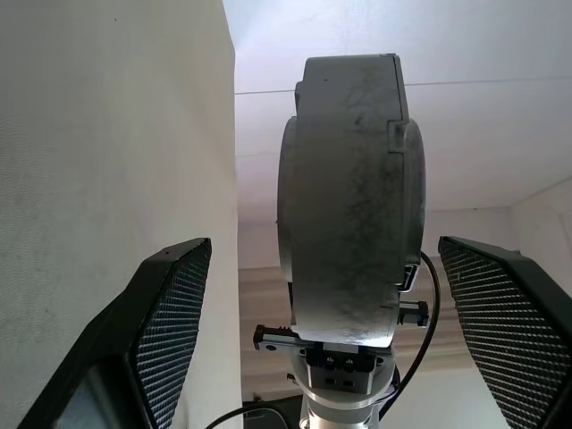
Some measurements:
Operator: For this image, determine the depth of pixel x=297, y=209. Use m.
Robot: about 0.09 m
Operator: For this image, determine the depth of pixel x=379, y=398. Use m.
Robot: about 0.21 m
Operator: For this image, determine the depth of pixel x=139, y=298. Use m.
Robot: about 0.07 m
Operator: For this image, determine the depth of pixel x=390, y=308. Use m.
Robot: about 0.09 m
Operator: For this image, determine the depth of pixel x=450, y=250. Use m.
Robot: about 0.09 m
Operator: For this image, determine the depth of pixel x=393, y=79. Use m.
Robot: about 0.10 m
